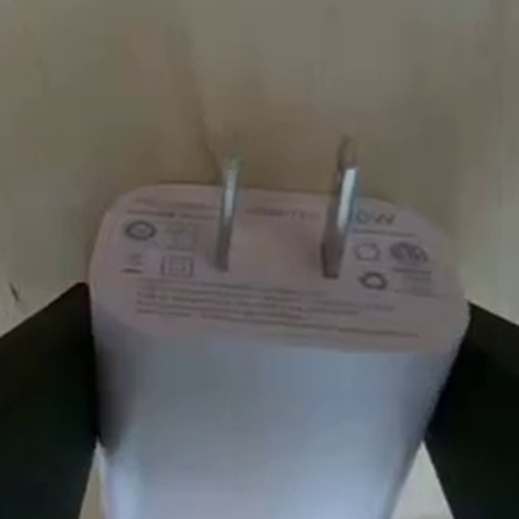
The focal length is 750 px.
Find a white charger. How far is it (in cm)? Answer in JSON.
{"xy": [272, 366], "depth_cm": 8.1}
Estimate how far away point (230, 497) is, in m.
0.095
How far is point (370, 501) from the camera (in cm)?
9.4
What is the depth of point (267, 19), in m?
0.085
